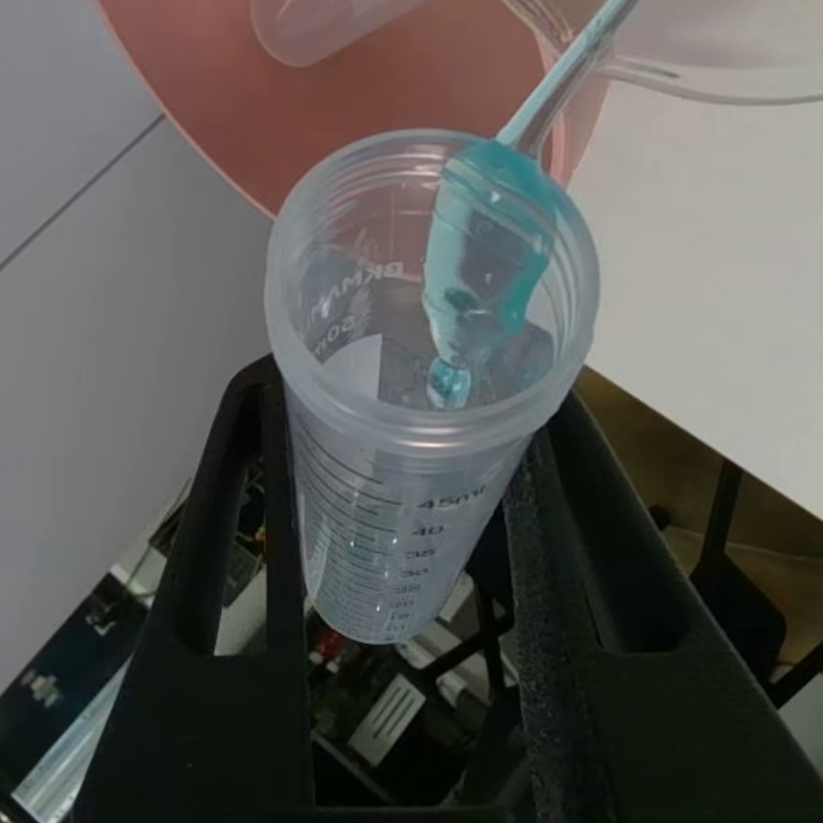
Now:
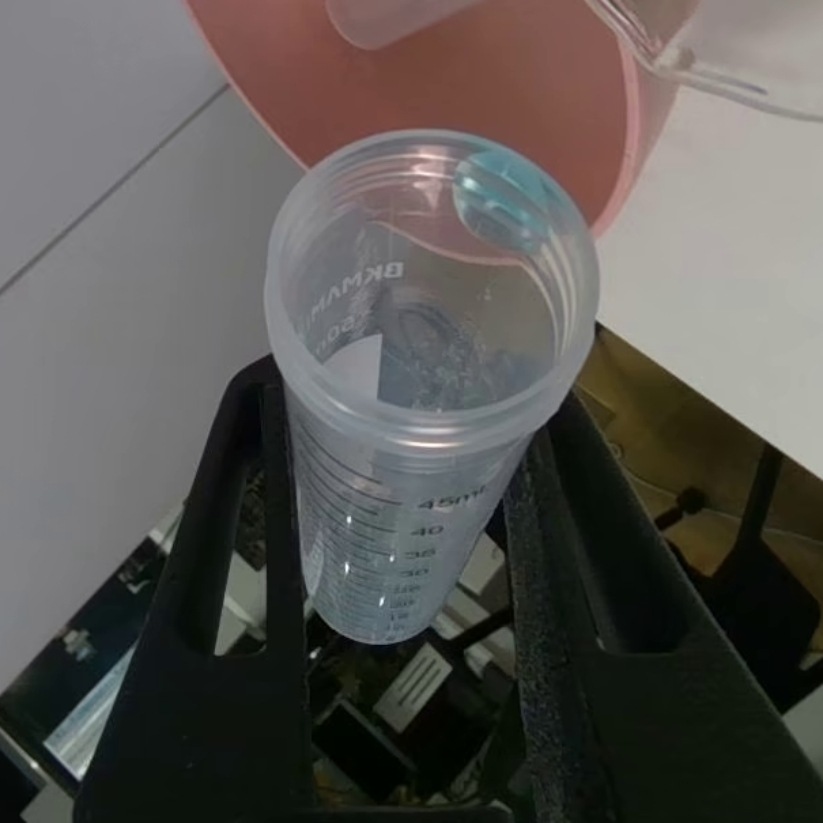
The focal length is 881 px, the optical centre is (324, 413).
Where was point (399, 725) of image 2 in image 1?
[374, 759]
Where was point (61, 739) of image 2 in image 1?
[30, 789]
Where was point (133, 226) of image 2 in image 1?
[74, 258]
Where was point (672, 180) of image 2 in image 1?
[611, 193]
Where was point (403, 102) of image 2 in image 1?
[336, 121]
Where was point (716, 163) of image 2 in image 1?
[653, 175]
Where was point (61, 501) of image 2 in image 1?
[11, 543]
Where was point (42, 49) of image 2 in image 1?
out of view
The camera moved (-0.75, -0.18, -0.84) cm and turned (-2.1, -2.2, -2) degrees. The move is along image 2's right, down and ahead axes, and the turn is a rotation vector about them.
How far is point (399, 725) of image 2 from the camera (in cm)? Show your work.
Same point in image 1: (374, 759)
Lens distortion: small
Without the rotation = (374, 759) rotated by (2.1, 2.2, 2) degrees = (396, 725)
Parallax in x = 396 − 399 = -3 px, too small to triangulate
Depth ≈ 234.2 cm
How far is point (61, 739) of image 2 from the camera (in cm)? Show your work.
Same point in image 1: (30, 789)
Lens distortion: small
Without the rotation = (30, 789) rotated by (2.1, 2.2, 2) degrees = (59, 738)
Parallax in x = 59 − 61 = -2 px, too small to triangulate
Depth ≈ 343.4 cm
